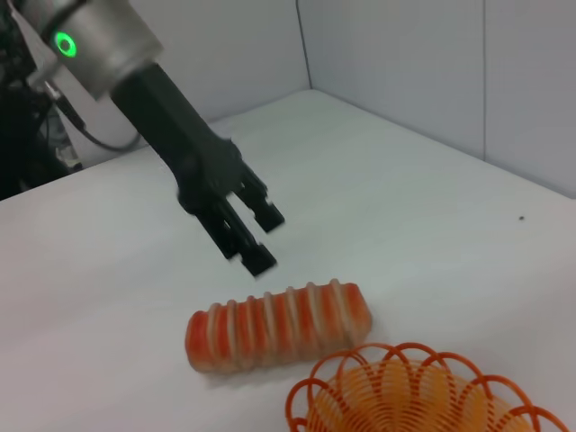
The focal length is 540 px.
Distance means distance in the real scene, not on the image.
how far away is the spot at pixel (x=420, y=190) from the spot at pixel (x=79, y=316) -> About 39.5 centimeters, straight-line.
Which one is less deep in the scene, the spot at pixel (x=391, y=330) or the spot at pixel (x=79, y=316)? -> I'd say the spot at pixel (x=391, y=330).
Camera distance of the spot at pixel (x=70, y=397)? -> Looks like 47.5 centimeters.
